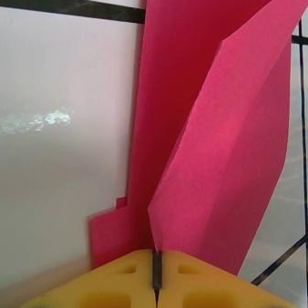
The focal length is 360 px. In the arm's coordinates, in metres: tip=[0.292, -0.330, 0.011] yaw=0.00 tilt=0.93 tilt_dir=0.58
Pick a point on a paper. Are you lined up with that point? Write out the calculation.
Paper: pixel (219, 97)
Spot straight below the gripper: (140, 262)
Error right in the picture ≈ 0.029 m
Error up in the picture ≈ 0.046 m
Picture right, in the arm's axes = (cos(yaw), sin(yaw)) = (cos(0.00), sin(0.00)) = (1.000, 0.000)
Picture up, in the arm's axes = (-sin(yaw), cos(yaw)) = (0.000, 1.000)
Move = error right · picture right + error up · picture up = 0.029 · (1.000, 0.000) + 0.046 · (0.000, 1.000) = (0.029, 0.046) m
Target = tip + move = (0.292, -0.330) + (0.029, 0.046) = (0.321, -0.284) m
Length of the move = √(0.029² + 0.046²) = 0.054 m
Lined up (within 0.02 m)? 0.054 ≥ 0.02, so no
